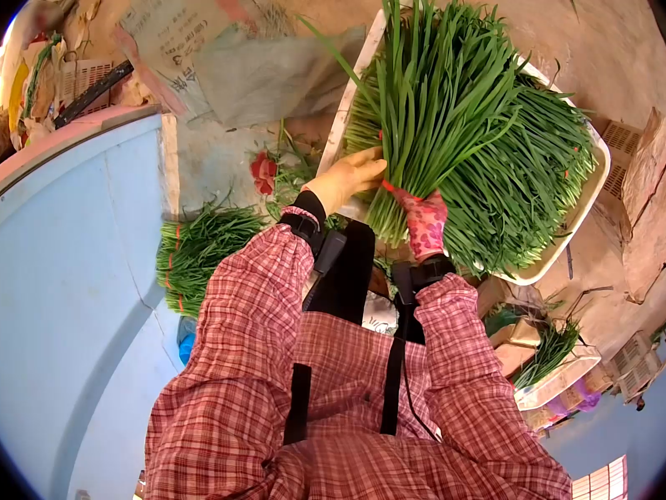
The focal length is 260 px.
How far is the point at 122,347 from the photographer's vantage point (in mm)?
798

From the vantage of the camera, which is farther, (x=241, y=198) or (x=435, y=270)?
(x=241, y=198)

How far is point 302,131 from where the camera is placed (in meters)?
0.777

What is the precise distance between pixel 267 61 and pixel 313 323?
71.0 centimetres

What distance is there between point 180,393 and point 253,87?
29.98 inches

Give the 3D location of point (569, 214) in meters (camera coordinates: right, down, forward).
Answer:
(0.622, -0.087, 0.458)

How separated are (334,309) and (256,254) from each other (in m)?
0.348

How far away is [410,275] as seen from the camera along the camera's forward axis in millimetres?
399

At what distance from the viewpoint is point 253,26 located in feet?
1.718

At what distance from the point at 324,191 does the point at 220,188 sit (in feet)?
2.273

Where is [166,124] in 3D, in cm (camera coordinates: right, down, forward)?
(-63.9, -46.9, 74.4)

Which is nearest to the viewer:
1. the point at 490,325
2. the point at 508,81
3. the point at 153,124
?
the point at 508,81

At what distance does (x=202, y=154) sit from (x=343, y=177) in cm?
72.8

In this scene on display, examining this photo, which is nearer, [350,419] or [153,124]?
[350,419]

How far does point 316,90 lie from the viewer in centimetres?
65.0

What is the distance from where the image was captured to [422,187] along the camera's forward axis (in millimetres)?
409

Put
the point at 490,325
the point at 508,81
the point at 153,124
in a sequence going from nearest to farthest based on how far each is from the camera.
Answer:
the point at 508,81 < the point at 153,124 < the point at 490,325

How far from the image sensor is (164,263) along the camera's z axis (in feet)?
3.300

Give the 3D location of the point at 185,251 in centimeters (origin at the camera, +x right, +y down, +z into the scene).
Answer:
(-63.3, 1.1, 98.2)

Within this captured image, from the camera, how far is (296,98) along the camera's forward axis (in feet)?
2.202

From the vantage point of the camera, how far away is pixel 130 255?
821 mm

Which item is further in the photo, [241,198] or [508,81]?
[241,198]

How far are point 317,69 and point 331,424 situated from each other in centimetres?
85.0
